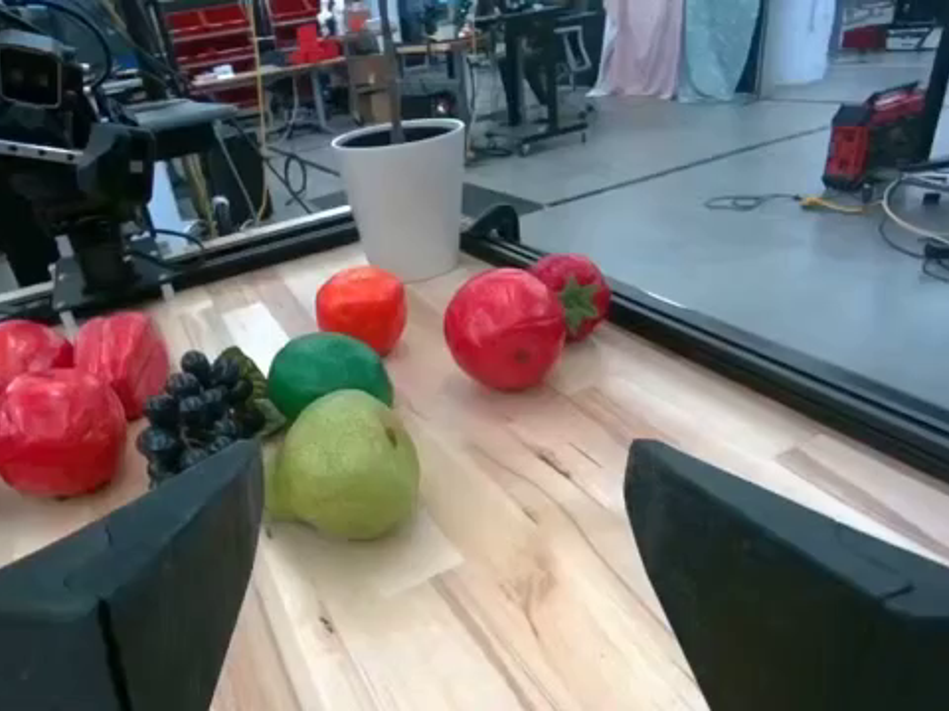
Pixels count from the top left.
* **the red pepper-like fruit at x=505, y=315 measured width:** 3.1 inches.
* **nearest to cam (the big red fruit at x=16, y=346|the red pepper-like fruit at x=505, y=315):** The red pepper-like fruit.
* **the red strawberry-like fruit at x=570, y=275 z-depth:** 18.4 inches.
